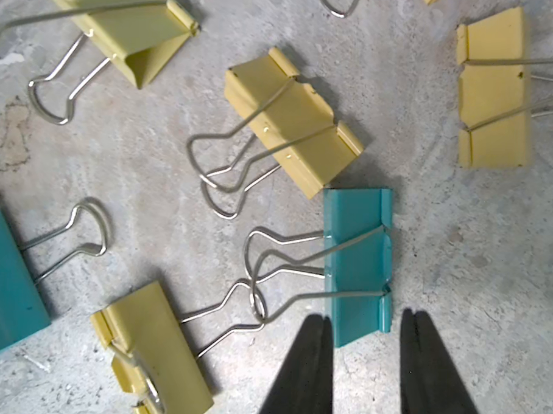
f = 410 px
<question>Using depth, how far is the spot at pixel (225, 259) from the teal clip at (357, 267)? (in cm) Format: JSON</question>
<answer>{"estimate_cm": 5.3}</answer>
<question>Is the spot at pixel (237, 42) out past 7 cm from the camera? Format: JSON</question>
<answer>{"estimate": true}</answer>
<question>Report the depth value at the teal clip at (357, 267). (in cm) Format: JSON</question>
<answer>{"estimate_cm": 15.3}</answer>
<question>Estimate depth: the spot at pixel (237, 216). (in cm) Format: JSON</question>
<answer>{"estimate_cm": 17.0}</answer>
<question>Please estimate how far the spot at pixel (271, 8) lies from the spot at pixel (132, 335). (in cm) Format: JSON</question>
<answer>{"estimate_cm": 12.8}</answer>
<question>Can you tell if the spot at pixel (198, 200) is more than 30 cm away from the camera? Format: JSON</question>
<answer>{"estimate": false}</answer>
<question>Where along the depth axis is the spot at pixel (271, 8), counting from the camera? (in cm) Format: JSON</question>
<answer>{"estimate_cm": 16.3}</answer>
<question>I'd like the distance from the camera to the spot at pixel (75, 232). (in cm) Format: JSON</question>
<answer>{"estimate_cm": 18.4}</answer>
